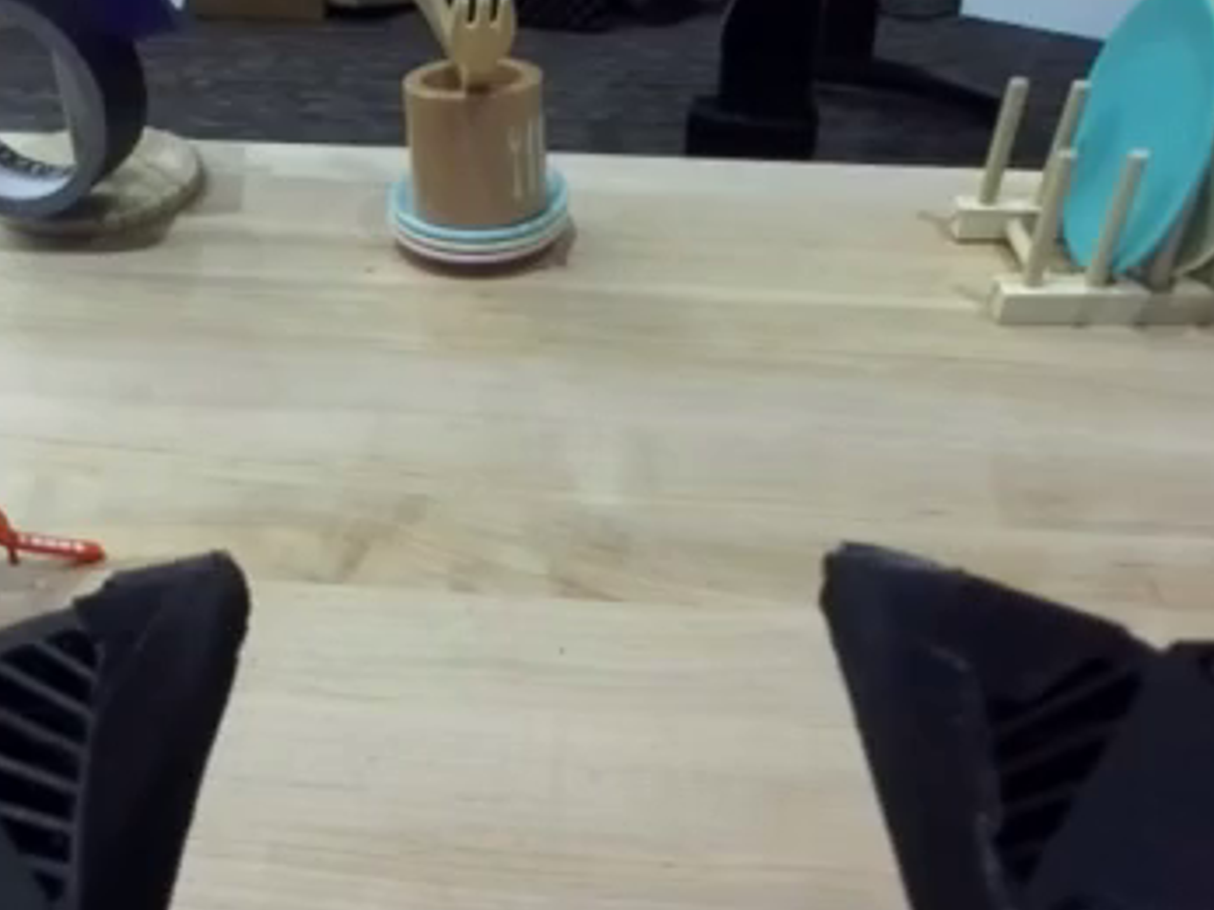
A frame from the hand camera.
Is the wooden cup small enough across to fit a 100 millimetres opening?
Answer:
yes
